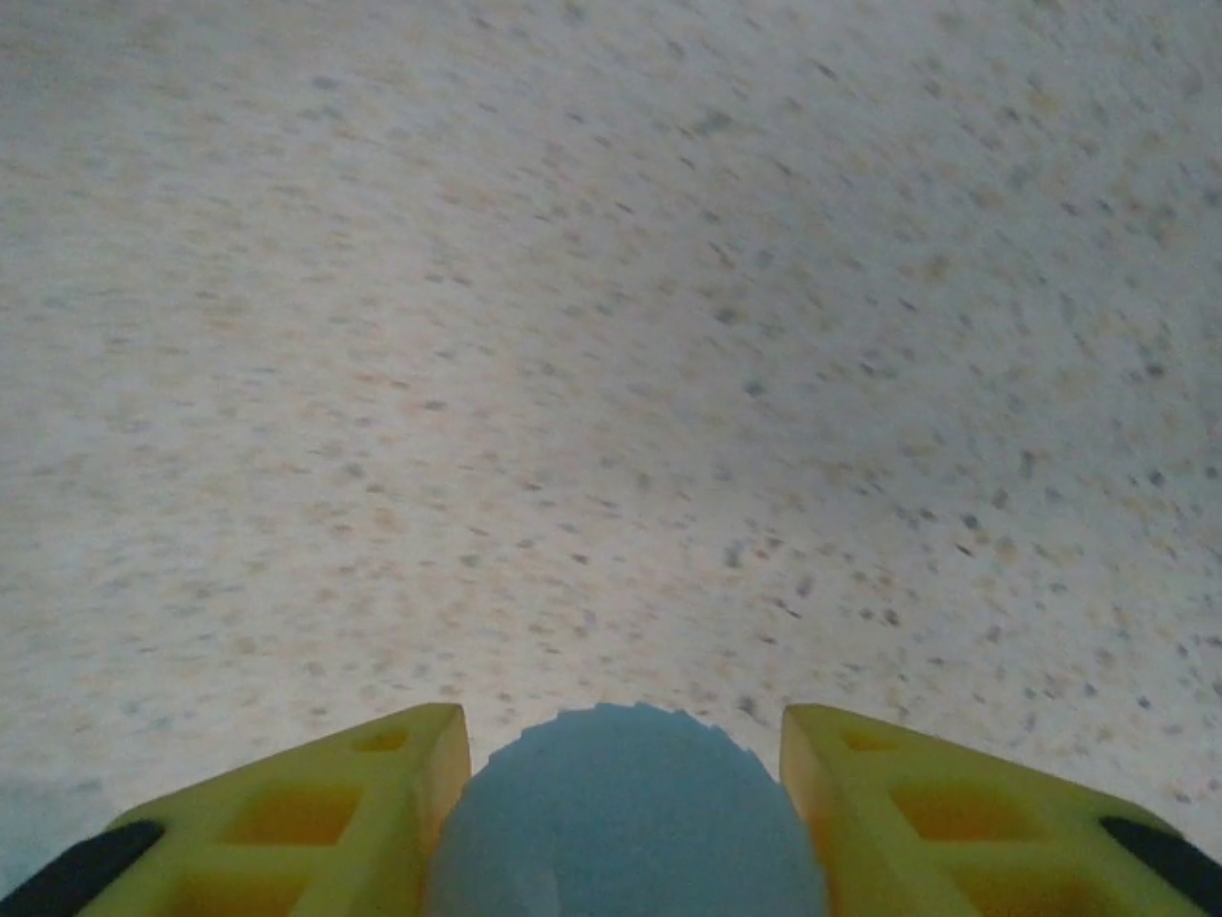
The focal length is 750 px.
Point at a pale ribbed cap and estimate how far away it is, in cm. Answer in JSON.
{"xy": [621, 830], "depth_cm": 7.1}
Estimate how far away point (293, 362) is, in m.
0.199
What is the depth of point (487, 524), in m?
0.179
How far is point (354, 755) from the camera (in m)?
0.076
